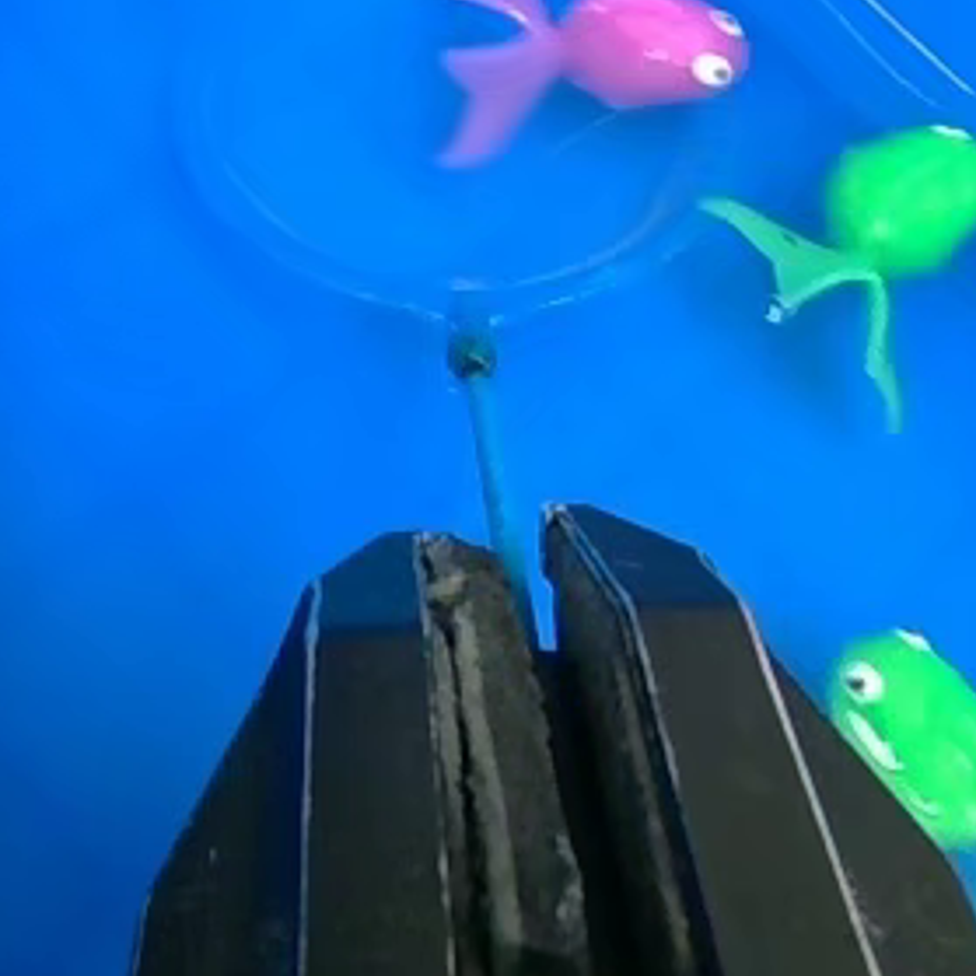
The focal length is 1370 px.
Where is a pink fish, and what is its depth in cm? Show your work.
Pixel: (620, 40)
Edges: (493, 44), (745, 49)
Span in the image = sqrt((745 - 493)**2 + (49 - 44)**2) = 252 px
Physical span ~ 3.2 cm
Distance = focal length * physical span / span in the image = 1370 * 3.2 / 252 = 17.4 cm
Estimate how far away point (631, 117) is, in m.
0.177
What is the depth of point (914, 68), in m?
0.180
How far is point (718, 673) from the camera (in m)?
0.070
